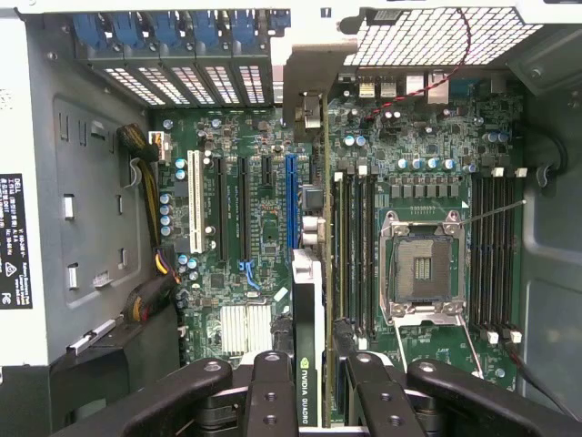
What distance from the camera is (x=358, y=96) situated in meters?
0.305

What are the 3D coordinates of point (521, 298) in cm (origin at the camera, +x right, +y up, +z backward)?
(20.9, -6.8, -32.0)

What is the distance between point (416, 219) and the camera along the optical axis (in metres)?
0.317

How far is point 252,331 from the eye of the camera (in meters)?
0.315

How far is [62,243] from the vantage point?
0.187 metres

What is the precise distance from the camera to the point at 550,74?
0.783 ft

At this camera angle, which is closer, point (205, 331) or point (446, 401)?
point (446, 401)

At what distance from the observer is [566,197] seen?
276 millimetres

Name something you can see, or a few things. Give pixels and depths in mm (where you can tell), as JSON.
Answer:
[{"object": "motherboard", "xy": [258, 163], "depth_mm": 312}, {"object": "open processor socket", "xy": [423, 269], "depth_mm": 319}, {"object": "gpu", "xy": [309, 272]}]

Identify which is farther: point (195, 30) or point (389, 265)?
point (389, 265)

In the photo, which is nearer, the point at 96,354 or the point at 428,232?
the point at 96,354

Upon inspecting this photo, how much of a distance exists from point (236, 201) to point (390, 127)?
0.475 feet

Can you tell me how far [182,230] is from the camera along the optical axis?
0.313m

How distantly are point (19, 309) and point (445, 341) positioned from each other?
319mm

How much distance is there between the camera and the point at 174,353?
0.952 ft

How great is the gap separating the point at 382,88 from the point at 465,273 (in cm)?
17.8

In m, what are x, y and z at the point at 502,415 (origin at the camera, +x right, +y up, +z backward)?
(0.048, -0.043, -0.080)

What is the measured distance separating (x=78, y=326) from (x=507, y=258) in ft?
1.101
